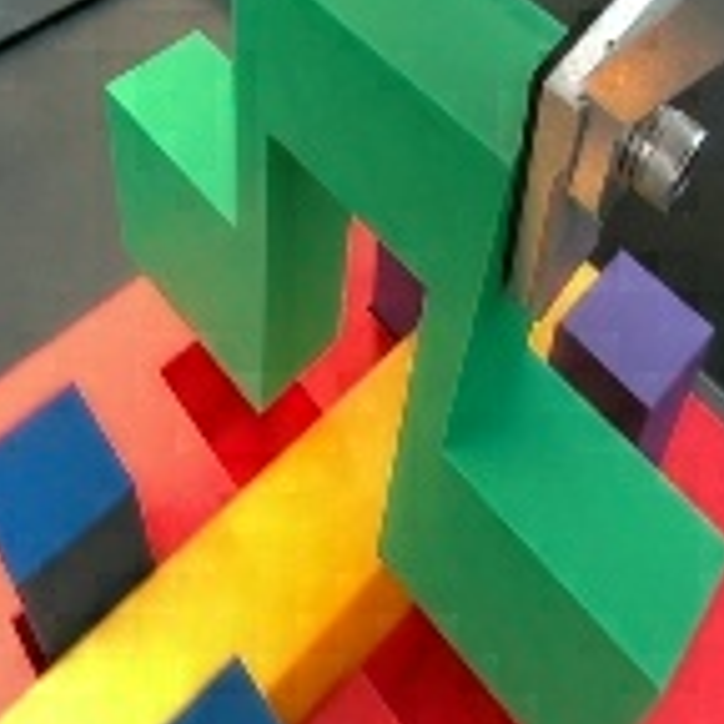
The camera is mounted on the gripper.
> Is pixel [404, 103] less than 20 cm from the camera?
Yes.
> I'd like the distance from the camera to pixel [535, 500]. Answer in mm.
155 mm.
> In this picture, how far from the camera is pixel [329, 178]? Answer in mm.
148 mm.
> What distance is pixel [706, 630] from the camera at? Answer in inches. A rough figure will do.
9 in.
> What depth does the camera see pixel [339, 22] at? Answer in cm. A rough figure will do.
13 cm.
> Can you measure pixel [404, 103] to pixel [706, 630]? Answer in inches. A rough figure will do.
6 in.
